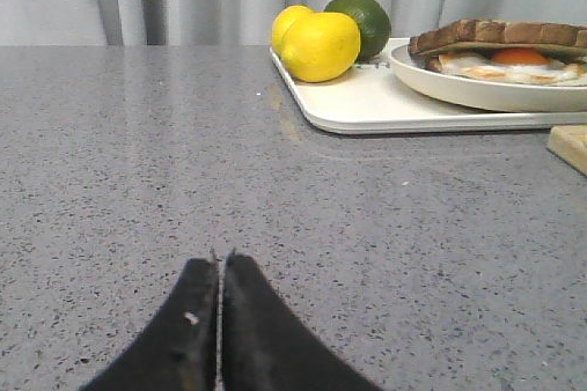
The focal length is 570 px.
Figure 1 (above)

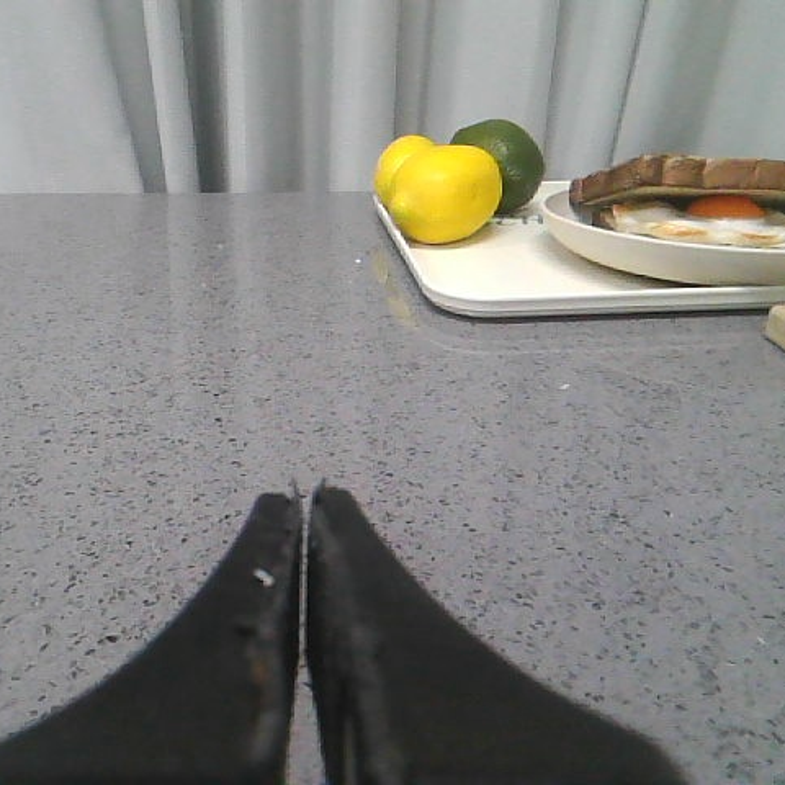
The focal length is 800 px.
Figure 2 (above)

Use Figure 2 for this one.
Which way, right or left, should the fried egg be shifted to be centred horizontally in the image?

left

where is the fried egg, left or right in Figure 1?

right

